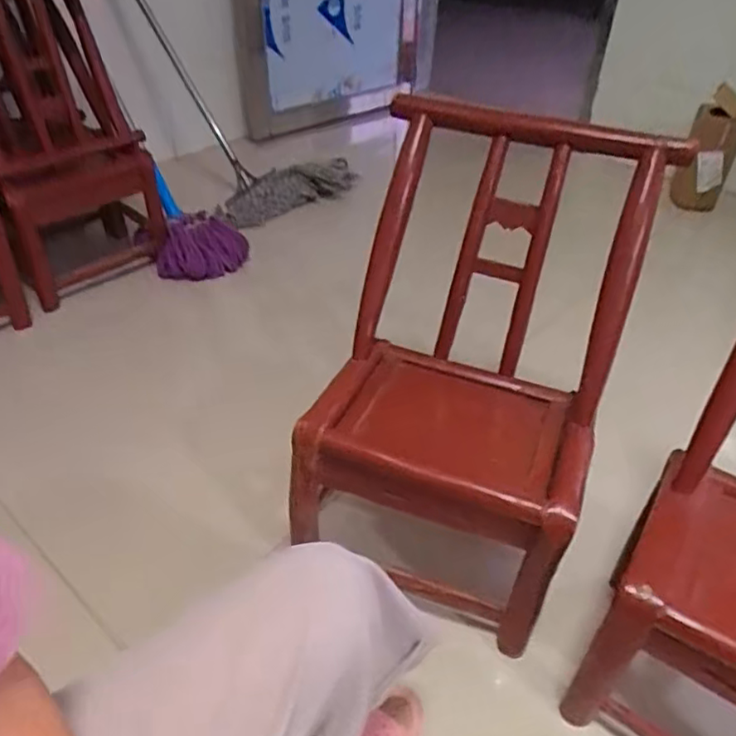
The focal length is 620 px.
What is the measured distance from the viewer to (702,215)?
215.5cm

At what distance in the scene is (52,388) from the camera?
60.87 inches

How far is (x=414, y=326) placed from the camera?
170.4 centimetres

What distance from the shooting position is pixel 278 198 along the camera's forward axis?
1.976 metres

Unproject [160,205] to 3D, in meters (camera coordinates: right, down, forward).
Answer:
(-0.508, -0.396, 1.524)

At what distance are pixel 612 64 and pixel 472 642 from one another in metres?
2.263

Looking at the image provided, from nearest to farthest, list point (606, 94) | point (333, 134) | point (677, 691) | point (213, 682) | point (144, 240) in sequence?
point (213, 682)
point (677, 691)
point (144, 240)
point (606, 94)
point (333, 134)

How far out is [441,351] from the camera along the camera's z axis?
37.79 inches

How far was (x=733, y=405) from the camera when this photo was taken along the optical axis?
27.81 inches

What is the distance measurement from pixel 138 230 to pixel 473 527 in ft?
4.205

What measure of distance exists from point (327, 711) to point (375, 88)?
8.608 ft

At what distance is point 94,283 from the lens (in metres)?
1.605

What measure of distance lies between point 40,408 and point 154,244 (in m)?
0.512

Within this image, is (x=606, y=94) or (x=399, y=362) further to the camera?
(x=606, y=94)

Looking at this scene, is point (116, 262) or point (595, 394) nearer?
point (595, 394)

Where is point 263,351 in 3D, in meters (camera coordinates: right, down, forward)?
(-0.289, -0.045, 1.718)

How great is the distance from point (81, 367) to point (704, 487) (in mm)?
1380

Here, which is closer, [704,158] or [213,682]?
[213,682]

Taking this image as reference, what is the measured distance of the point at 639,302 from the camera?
93.40 inches

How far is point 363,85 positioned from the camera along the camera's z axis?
2609 mm

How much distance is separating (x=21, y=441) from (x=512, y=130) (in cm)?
137.6

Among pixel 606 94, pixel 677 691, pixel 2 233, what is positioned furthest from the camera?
pixel 606 94

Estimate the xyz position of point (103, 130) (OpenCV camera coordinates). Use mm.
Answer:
(-622, -558, 1464)
